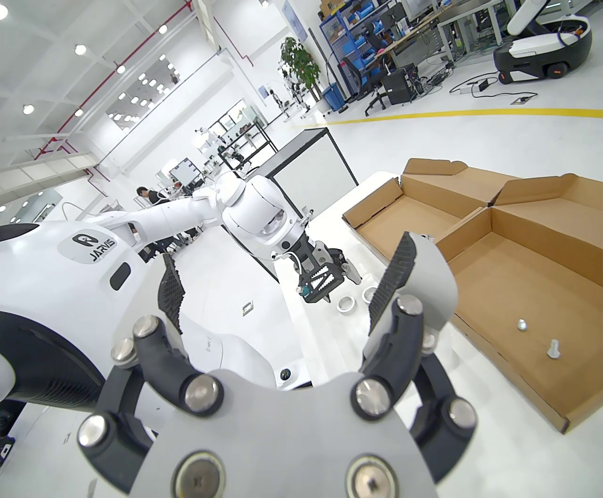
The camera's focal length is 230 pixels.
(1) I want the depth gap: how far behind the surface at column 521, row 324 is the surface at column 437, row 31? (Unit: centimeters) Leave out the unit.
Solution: 290.7
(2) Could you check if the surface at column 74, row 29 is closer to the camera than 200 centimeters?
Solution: nope
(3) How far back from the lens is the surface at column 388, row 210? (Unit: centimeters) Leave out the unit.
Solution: 72.6
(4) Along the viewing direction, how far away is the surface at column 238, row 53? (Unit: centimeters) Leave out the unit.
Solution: 496.3
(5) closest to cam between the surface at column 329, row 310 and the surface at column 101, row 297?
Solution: surface at column 101, row 297
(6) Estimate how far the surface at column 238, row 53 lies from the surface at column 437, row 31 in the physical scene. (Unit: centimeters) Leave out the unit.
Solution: 399.4
